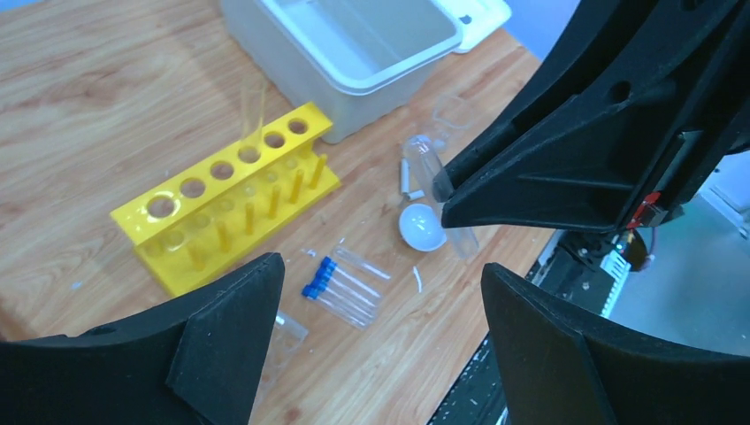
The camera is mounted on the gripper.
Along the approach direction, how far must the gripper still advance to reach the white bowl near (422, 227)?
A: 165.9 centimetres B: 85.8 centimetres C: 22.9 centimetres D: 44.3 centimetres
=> C
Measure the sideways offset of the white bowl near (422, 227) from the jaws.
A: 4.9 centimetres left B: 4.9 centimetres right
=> B
